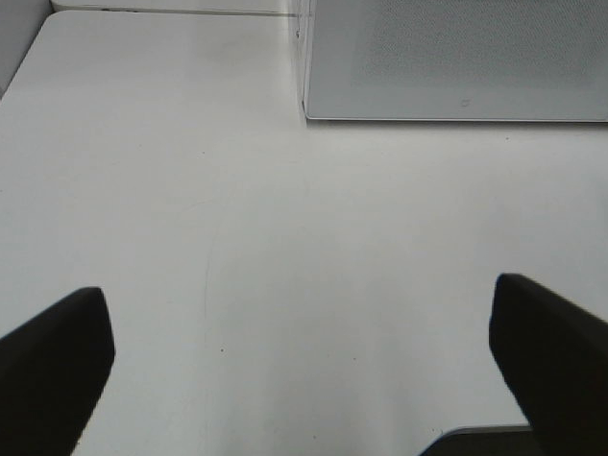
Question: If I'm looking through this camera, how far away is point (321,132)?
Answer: It's 0.539 m away.

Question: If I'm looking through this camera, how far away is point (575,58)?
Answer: It's 0.485 m away.

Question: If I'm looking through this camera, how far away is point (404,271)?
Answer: It's 0.428 m away.

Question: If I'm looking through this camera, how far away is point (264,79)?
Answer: It's 0.602 m away.

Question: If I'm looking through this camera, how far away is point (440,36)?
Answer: It's 0.460 m away.

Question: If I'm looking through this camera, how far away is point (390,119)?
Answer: It's 0.536 m away.

